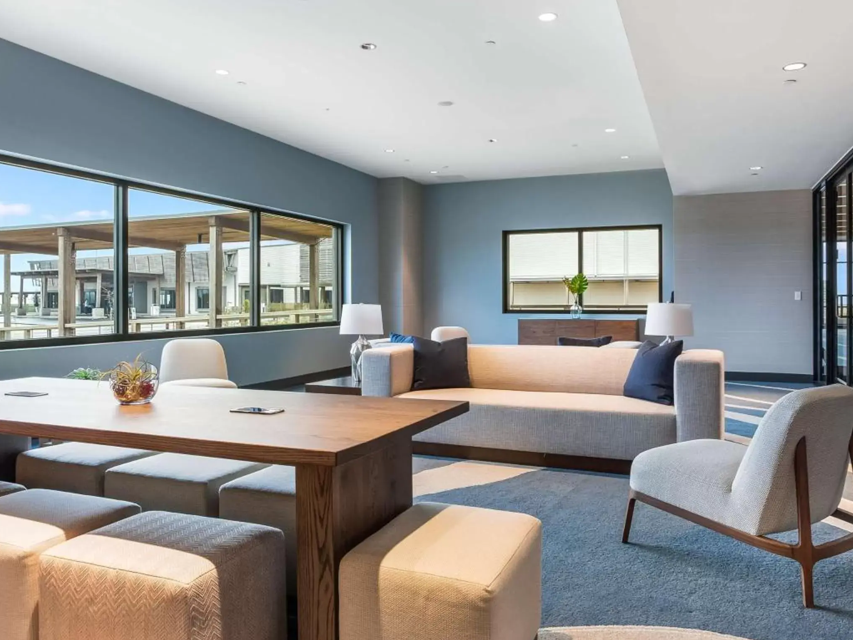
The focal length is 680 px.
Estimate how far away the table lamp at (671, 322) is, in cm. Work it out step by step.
Edges: (645, 320), (692, 320)
True size ~ 33.7 cm
Apparent size = 692 - 645 = 47 px
Depth = focal length * true size / apparent size = 680 * 33.7 / 47 = 487.6 cm
